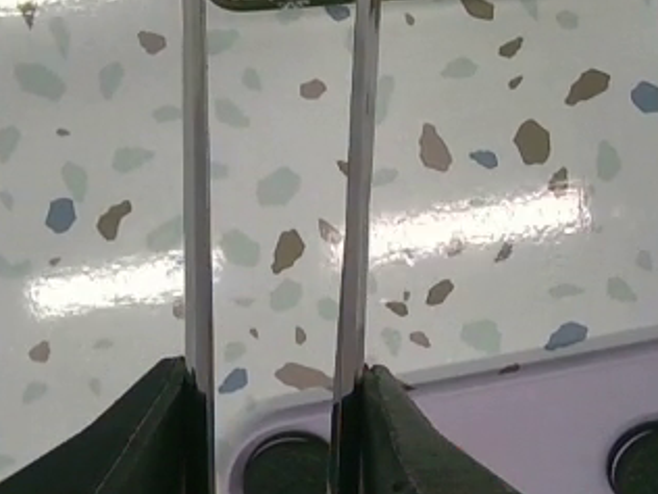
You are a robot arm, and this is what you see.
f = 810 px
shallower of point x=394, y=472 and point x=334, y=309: point x=394, y=472
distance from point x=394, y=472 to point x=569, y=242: 27.3 cm
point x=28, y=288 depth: 34.7 cm
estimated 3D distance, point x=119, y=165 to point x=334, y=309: 10.9 cm
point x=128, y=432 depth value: 10.4 cm
